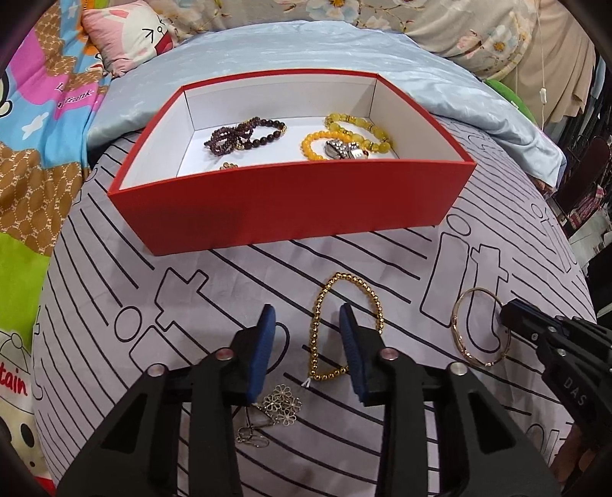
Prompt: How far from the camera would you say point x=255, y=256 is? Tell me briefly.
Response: The depth is 5.9 inches.

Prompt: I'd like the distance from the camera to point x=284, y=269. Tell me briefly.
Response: About 5.7 inches from the camera.

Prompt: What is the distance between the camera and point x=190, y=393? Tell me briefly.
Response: Around 2.5 inches.

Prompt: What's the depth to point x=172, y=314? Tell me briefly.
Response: It's roughly 5.0 inches from the lens.

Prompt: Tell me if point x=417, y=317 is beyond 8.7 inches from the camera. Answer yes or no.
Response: No.

